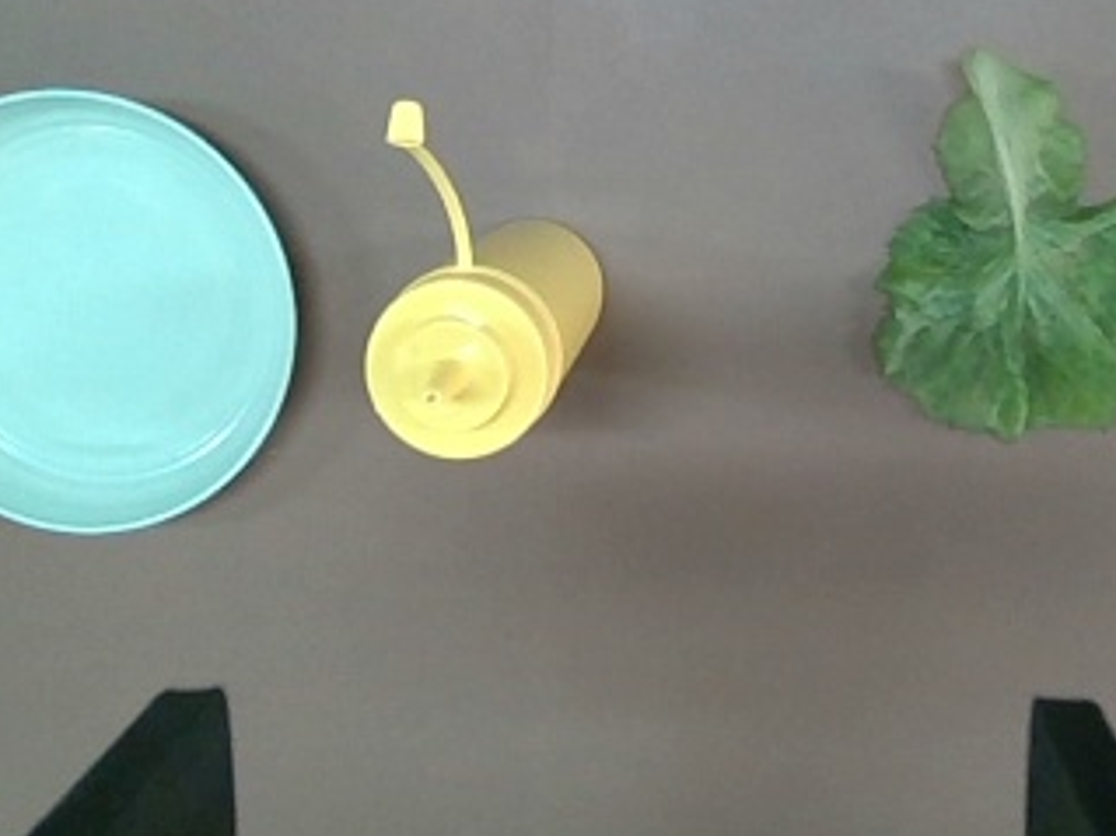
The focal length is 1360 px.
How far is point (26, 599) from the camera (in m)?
0.636
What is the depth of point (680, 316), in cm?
60.9
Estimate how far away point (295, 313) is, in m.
0.601
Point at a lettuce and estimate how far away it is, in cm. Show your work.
Position in the image: (1016, 285)
Opposite edges: (964, 427), (1080, 138)
Size in the image = √((1080 - 964)² + (427 - 138)²) = 311 px
Physical size ≈ 13.6 cm
Distance from the camera = focal length · physical size / size in the image = 1360 · 13.6 / 311 = 59.5 cm
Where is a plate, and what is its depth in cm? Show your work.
Position in the image: (75, 302)
Opposite edges: (75, 92), (75, 529)
Size in the image = 529 - 92 = 437 px
Physical size ≈ 19.6 cm
Distance from the camera = focal length · physical size / size in the image = 1360 · 19.6 / 437 = 61.0 cm
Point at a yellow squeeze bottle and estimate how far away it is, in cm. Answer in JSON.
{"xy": [470, 348], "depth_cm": 43.4}
